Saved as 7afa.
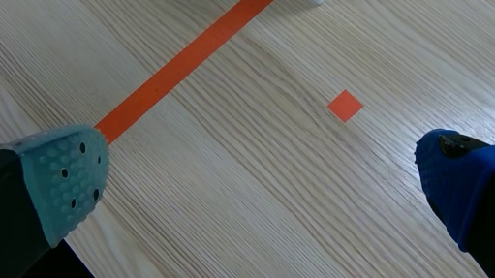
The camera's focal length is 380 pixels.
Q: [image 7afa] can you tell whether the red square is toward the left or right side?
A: Right.
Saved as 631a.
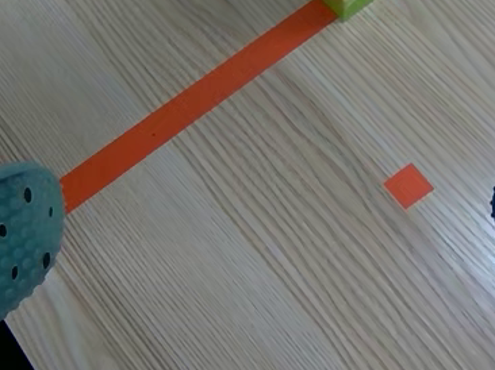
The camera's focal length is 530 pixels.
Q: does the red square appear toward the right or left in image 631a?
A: Right.
